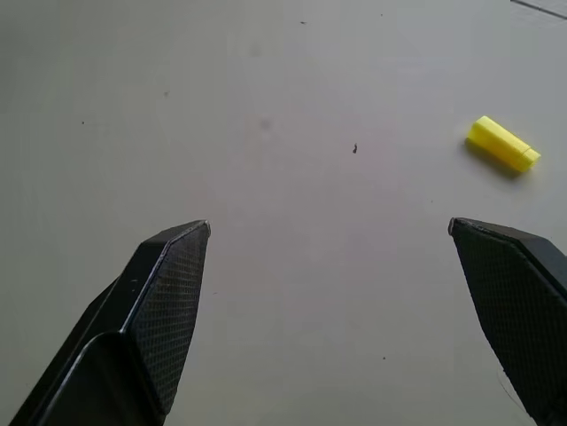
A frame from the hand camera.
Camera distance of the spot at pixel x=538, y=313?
~6.5 cm.
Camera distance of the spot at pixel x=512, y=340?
~7.3 cm.
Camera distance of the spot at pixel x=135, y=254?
~7.2 cm.
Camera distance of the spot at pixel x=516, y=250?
~7.2 cm.
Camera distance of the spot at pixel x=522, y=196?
~16.2 cm.
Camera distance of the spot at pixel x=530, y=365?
~6.8 cm.
